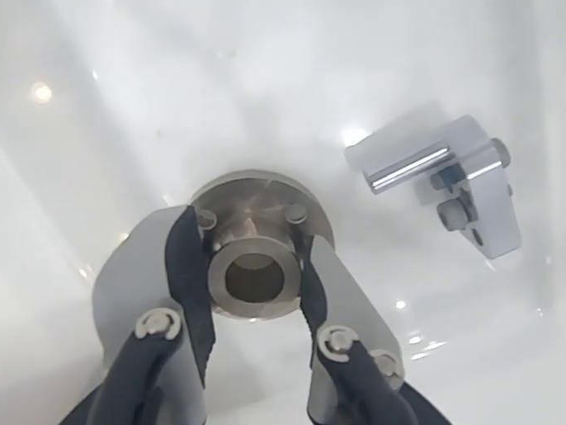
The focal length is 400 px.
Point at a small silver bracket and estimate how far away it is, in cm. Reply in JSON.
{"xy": [457, 186], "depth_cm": 12.3}
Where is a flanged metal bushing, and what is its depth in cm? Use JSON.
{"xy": [257, 204], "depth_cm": 13.0}
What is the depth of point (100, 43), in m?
0.115
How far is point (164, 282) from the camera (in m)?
0.104
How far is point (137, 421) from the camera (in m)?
0.074
